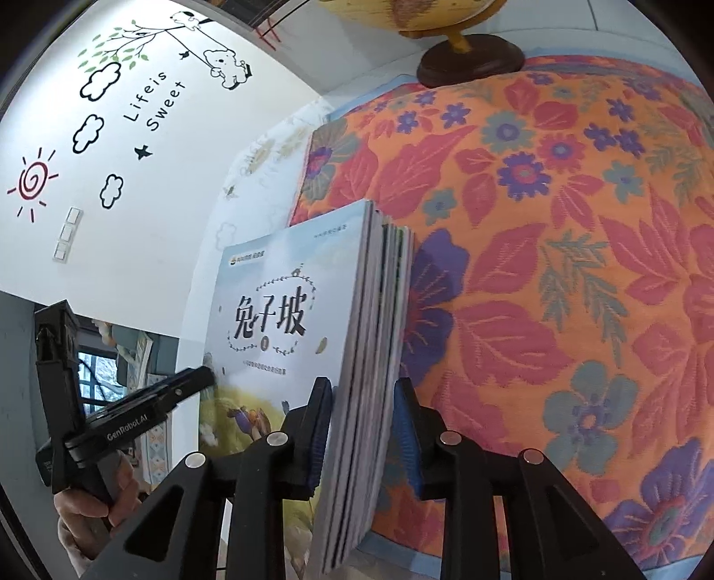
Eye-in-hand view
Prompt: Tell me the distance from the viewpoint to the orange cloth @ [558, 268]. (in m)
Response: 0.128 m.

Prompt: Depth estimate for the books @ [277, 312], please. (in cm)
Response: 17.1 cm.

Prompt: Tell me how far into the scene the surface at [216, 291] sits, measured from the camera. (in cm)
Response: 22.8 cm.

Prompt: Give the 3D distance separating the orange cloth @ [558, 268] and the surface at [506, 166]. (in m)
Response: 0.085 m.

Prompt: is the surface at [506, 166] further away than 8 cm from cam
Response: Yes.

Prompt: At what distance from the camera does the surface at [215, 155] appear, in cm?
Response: 120.9 cm.

